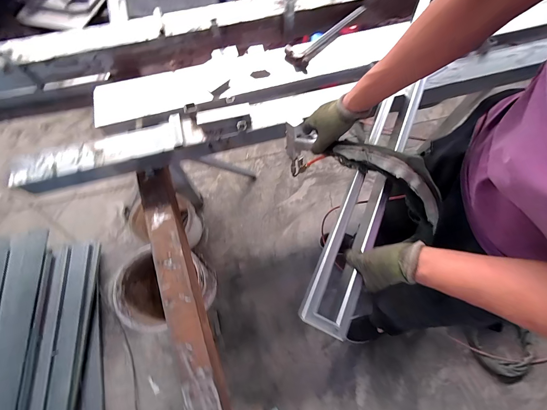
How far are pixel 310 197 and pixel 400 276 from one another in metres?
0.999

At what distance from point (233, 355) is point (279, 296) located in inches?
12.53

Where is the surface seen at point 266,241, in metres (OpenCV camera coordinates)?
(-0.037, 0.186, 1.366)

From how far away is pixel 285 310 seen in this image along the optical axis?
128.2cm

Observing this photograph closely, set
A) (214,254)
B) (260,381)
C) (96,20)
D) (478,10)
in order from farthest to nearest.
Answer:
(96,20), (214,254), (260,381), (478,10)

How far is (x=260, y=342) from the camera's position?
1.216 m

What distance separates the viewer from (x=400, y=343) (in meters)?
1.247

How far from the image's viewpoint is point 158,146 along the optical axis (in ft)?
2.353

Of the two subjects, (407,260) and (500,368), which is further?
(500,368)

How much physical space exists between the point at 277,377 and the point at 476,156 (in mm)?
1125

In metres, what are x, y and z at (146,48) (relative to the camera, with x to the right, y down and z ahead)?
(-0.417, -0.512, 0.871)

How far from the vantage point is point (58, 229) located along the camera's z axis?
1342 millimetres

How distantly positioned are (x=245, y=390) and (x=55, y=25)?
97.08 inches

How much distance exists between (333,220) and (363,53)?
721mm

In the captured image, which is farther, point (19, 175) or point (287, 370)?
point (287, 370)

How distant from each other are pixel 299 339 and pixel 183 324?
749mm

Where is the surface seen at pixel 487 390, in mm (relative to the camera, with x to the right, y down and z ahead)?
(895, 777, 1128)

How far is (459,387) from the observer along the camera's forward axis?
44.33 inches

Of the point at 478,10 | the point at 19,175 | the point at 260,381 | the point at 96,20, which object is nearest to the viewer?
the point at 478,10

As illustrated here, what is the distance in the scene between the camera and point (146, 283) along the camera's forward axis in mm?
1187

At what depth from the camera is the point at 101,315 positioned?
4.102 ft

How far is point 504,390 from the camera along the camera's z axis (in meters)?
1.121

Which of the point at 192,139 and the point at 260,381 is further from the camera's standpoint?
the point at 260,381
